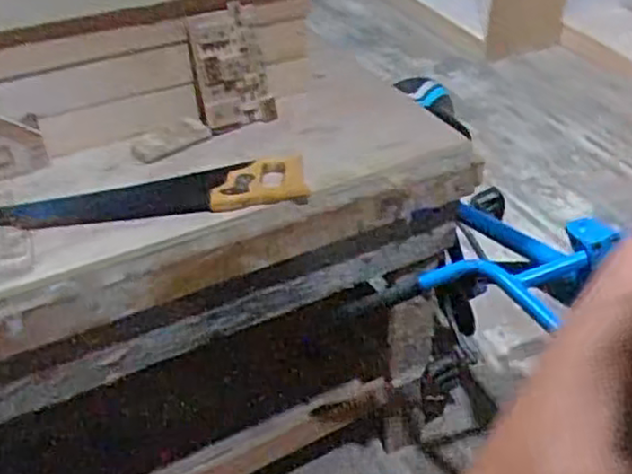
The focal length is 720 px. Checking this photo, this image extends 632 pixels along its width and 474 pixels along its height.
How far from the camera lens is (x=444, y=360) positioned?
4.708 feet

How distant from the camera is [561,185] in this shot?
2.430 meters

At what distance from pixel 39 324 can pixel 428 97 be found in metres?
0.802

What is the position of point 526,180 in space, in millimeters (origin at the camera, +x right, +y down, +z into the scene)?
(698, -187, 2357)

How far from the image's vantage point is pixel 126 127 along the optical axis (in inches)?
45.56

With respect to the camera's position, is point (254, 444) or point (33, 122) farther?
point (254, 444)

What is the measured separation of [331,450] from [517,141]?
1.578m

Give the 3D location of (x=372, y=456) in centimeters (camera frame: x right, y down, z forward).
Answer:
(12.6, 49.2, 159.0)

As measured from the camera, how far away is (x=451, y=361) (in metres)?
1.442

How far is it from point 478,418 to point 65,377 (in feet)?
3.386

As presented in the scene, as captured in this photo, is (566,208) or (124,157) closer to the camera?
(124,157)

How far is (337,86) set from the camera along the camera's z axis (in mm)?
1299

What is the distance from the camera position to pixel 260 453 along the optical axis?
4.423 feet

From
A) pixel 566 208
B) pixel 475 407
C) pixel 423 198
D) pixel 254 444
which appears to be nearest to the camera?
pixel 423 198

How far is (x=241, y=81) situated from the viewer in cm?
116.1

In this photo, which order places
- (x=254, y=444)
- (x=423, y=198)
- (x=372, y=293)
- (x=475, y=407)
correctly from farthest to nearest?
(x=475, y=407), (x=254, y=444), (x=372, y=293), (x=423, y=198)

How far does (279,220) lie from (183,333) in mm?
223

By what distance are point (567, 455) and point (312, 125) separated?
1044mm

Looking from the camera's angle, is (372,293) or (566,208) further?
(566,208)

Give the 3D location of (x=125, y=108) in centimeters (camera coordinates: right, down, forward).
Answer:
(-29.5, -20.0, 114.1)

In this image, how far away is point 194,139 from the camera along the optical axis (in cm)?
112.6

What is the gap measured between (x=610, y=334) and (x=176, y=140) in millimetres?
974

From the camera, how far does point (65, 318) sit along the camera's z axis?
2.944ft
